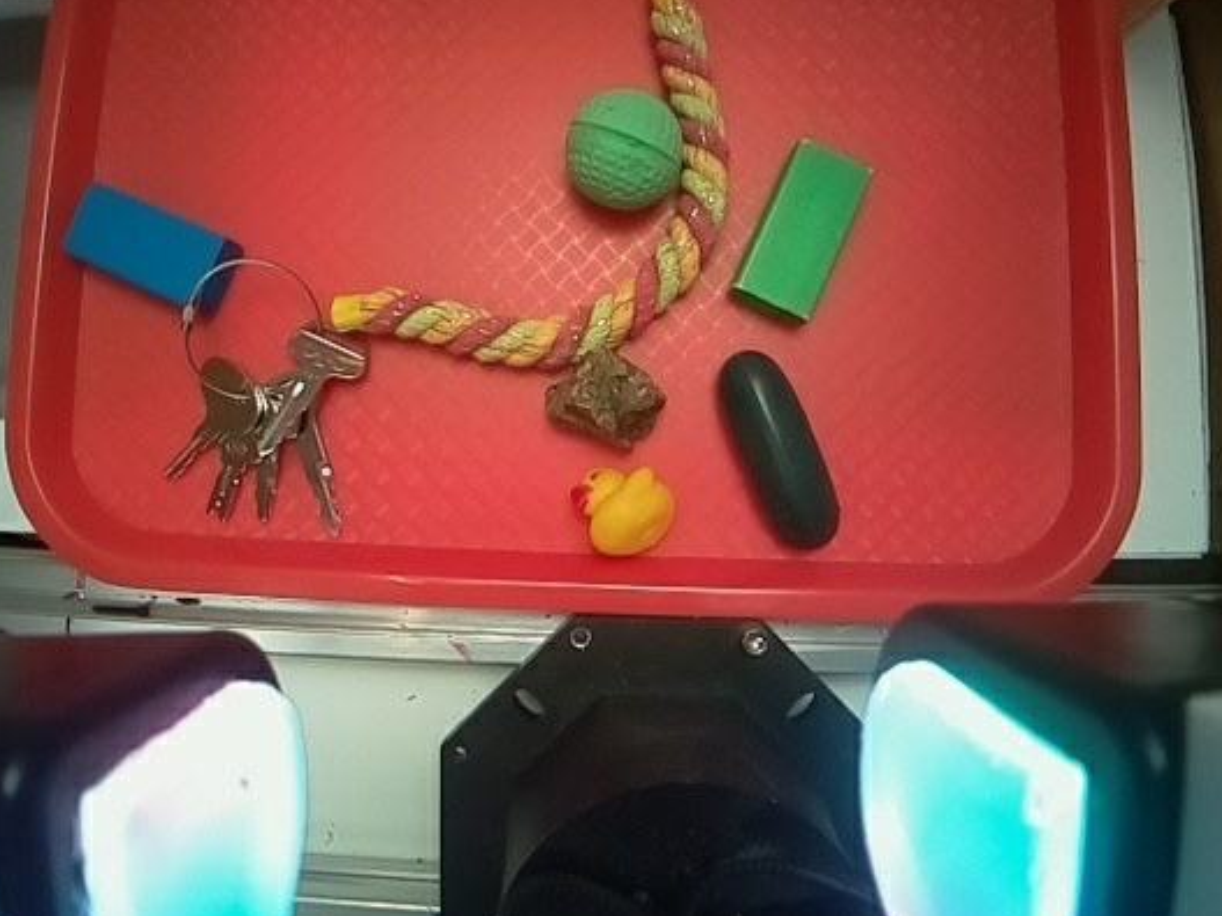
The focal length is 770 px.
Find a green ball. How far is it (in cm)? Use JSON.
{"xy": [622, 151], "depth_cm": 25.5}
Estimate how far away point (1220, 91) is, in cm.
27.5
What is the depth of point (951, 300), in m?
0.280
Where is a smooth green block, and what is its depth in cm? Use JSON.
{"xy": [805, 230], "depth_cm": 27.3}
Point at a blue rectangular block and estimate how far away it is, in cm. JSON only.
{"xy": [149, 244], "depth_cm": 28.0}
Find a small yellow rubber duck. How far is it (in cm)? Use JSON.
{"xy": [627, 511], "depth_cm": 26.4}
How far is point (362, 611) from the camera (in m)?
0.279
